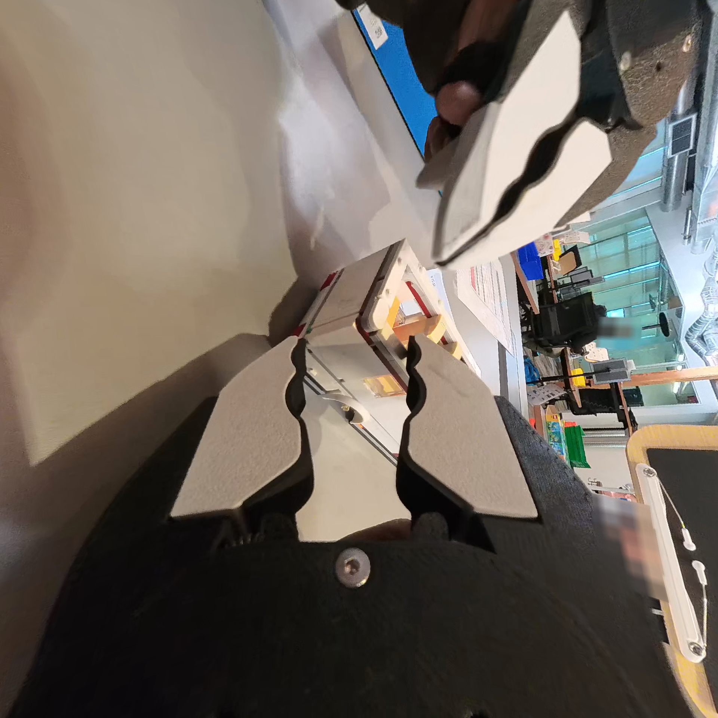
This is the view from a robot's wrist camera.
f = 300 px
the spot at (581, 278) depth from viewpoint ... 4671 mm
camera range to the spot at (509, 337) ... 612 mm
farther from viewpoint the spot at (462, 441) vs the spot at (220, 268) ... the spot at (220, 268)
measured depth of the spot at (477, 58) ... 124 mm
